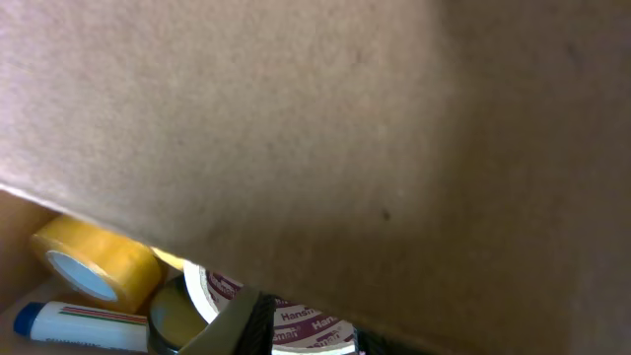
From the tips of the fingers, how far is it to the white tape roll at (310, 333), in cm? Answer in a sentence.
The separation between the fingertips and the white tape roll at (310, 333) measures 5.5 cm.
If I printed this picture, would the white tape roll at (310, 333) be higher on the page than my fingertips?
No.
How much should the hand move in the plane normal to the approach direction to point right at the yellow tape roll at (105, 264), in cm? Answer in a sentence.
In the end effector's frame, pointing the fingers straight at the yellow tape roll at (105, 264) calls for a shift of 8.9 cm to the left and 2.0 cm down.
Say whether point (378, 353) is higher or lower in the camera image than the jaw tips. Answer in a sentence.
Point (378, 353) is lower in the camera image.
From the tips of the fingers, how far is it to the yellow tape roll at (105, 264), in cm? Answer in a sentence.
The separation between the fingertips and the yellow tape roll at (105, 264) measures 9.8 cm.
